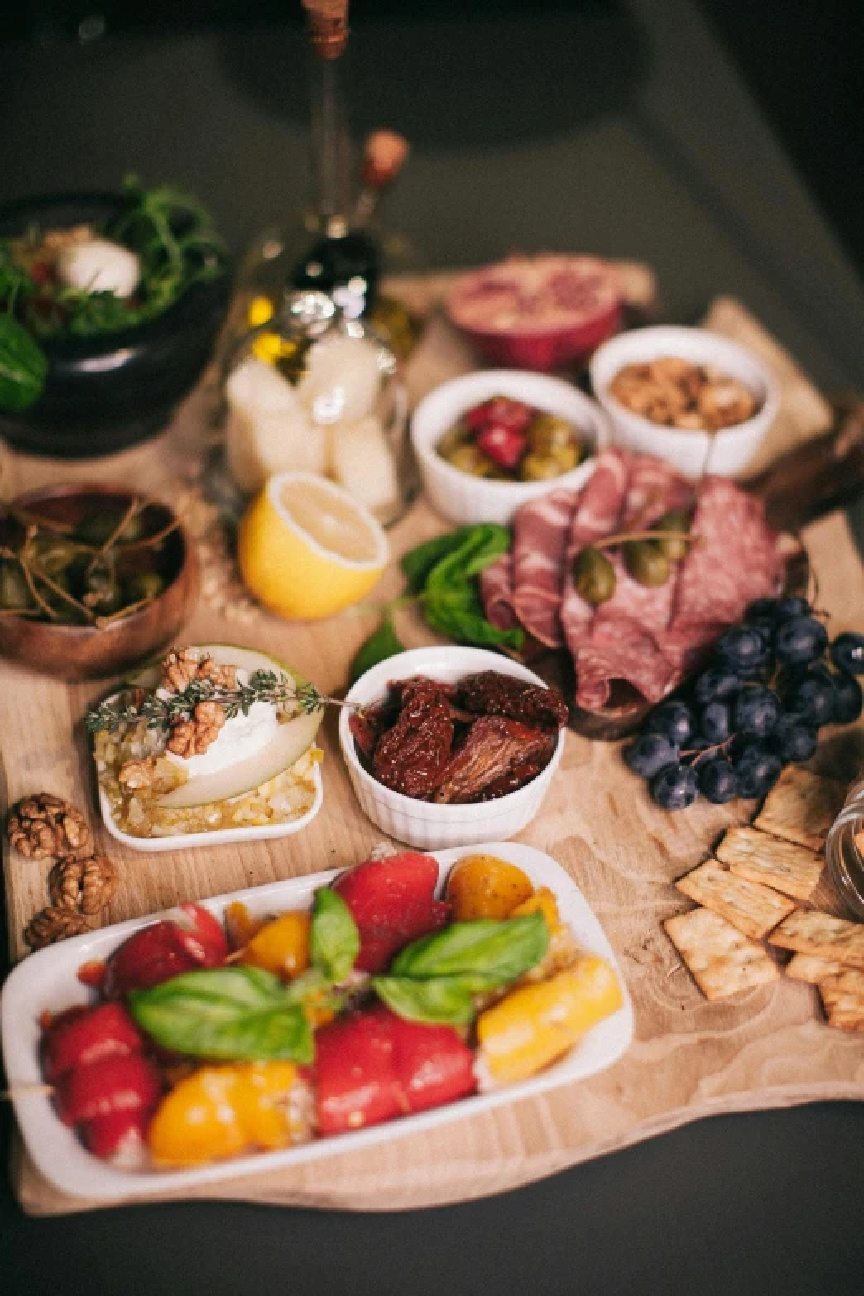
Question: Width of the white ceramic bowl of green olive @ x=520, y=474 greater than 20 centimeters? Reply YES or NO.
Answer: NO.

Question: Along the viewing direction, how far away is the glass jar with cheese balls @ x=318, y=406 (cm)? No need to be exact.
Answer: The z-distance from the camera to the glass jar with cheese balls @ x=318, y=406 is 76 centimeters.

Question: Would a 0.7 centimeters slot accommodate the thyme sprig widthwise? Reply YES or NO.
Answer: NO.

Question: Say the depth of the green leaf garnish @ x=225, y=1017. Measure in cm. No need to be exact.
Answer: The distance between the camera and the green leaf garnish @ x=225, y=1017 comes out to 54 centimeters.

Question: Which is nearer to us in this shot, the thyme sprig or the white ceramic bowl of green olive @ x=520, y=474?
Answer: Of the thyme sprig and the white ceramic bowl of green olive @ x=520, y=474, the one in front from the camera's view is the thyme sprig.

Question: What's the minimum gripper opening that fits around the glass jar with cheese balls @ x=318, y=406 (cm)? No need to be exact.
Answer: The physical width of the glass jar with cheese balls @ x=318, y=406 comes out to 9 centimeters.

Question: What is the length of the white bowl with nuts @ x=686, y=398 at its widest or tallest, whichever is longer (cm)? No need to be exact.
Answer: Lengthwise, the white bowl with nuts @ x=686, y=398 comes in at around 9 centimeters.

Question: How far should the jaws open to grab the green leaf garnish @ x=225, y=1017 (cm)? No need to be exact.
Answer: The physical width of the green leaf garnish @ x=225, y=1017 comes out to 3 centimeters.

